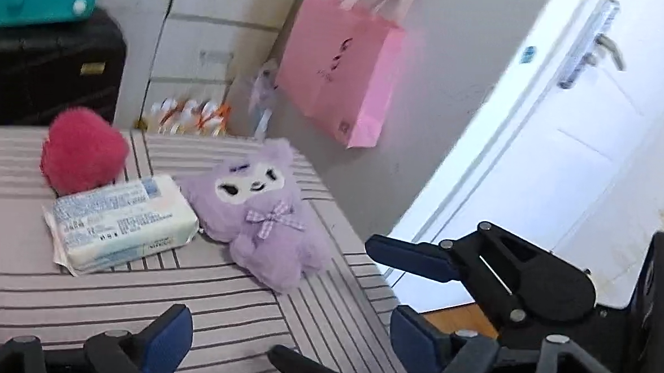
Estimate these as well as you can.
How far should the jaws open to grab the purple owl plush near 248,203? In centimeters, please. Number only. 6.3
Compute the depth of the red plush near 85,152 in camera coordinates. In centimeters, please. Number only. 24.0
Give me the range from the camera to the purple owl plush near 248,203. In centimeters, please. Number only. 26.1
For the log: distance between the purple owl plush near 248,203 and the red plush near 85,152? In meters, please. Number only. 0.109
